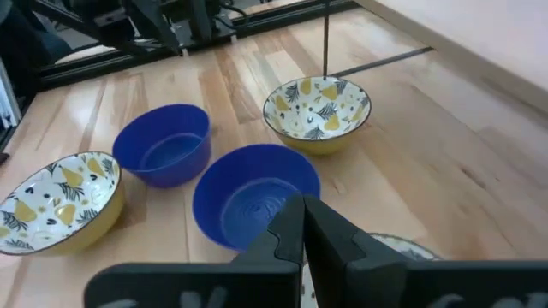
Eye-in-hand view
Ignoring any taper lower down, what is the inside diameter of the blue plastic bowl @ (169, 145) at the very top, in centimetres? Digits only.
11.0

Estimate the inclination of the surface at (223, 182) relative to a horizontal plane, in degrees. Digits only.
72

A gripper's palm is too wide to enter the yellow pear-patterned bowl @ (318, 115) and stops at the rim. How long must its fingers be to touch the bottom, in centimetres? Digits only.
4.7

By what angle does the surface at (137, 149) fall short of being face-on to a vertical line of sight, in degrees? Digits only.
76

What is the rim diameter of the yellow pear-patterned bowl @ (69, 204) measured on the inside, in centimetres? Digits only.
10.7

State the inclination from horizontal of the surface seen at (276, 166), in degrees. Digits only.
75

